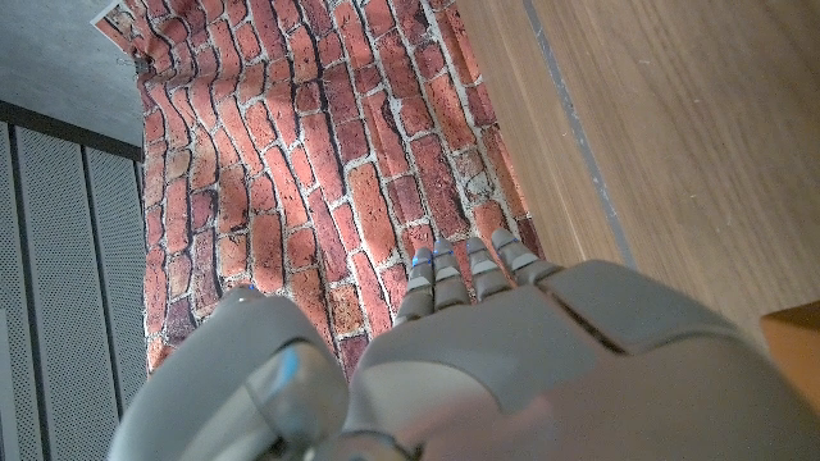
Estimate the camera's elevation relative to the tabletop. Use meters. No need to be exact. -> 0.14
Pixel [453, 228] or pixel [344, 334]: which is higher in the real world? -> pixel [344, 334]
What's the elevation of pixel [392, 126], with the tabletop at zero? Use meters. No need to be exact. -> 0.20
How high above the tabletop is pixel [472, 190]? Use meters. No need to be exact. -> 0.09
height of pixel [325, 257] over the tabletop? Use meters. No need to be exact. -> 0.42
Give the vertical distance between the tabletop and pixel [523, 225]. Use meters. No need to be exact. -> 0.02
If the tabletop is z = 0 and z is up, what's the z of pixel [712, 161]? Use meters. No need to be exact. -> 0.00
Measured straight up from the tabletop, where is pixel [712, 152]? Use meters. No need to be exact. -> 0.00
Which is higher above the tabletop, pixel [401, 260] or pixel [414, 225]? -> pixel [401, 260]
